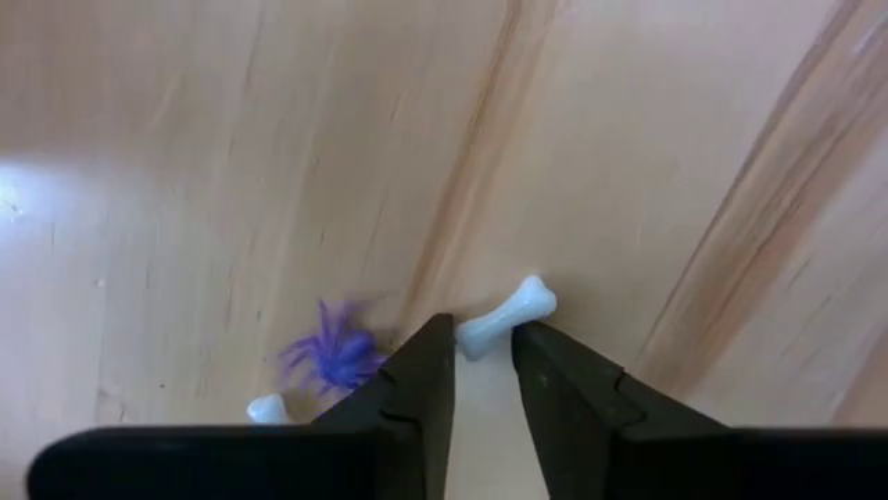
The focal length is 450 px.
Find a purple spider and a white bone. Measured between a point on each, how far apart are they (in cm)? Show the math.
Purple spider: pixel (340, 349), depth ≈ 11.0 cm
White bone: pixel (267, 410), depth ≈ 11.6 cm
Offset in the image plane ≈ 2.7 cm
Depth offset = 11.6 - 11.0 = 0.6 cm
Straight-line distance = √(offset in the image plane² + depth offset²) = √(2.7² + 0.6²) = 2.8 cm
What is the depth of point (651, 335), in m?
0.102
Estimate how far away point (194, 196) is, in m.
0.103
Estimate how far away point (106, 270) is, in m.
0.112
